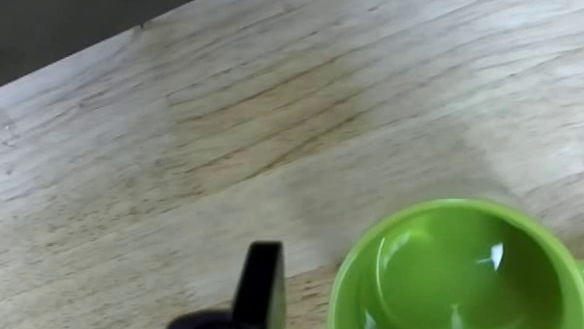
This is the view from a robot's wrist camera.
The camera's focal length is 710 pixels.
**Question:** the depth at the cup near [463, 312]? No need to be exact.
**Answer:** It's about 31 cm away.

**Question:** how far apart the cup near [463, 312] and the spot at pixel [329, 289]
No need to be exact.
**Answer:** They're about 6 cm apart.

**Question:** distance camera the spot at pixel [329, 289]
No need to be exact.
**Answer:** About 33 cm from the camera.

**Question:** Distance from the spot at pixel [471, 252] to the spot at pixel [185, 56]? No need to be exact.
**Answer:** 16 cm

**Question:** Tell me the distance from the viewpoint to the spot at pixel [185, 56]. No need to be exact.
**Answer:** Estimated at 34 cm.

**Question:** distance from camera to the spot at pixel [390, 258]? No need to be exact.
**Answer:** 31 cm, roughly.

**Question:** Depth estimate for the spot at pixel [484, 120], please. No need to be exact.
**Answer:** Its depth is about 31 cm.

